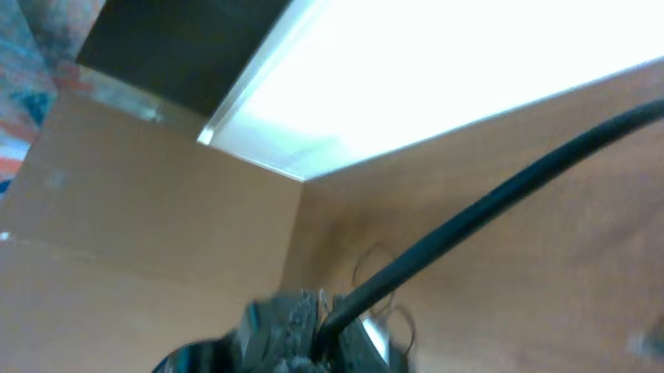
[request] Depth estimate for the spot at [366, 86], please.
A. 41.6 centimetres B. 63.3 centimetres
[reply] B
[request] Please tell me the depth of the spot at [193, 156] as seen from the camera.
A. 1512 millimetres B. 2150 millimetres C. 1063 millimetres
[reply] C
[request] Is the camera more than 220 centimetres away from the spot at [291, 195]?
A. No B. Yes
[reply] A
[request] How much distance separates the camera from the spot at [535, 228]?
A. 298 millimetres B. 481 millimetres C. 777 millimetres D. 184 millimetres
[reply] B
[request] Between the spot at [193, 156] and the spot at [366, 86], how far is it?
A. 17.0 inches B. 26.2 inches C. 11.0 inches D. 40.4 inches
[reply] B
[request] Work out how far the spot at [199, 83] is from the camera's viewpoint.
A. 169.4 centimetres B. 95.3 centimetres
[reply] B
